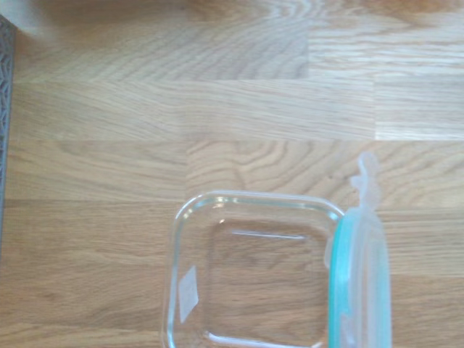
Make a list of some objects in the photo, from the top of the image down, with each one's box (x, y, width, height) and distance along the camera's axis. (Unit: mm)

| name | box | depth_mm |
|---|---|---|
| gray plastic basket | [0, 15, 16, 228] | 380 |
| clear glass food container | [162, 154, 229, 194] | 337 |

